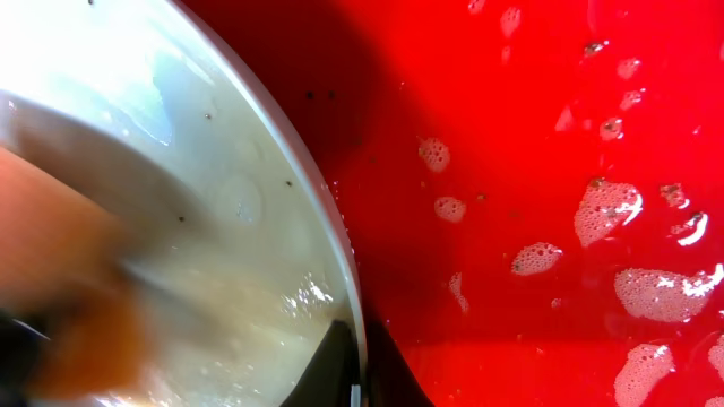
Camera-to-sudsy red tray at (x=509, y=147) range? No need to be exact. Approximately 70 millimetres.
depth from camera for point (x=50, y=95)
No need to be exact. Approximately 83 millimetres.
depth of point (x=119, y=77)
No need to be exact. Approximately 77 millimetres.
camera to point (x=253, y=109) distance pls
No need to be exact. Approximately 75 millimetres.
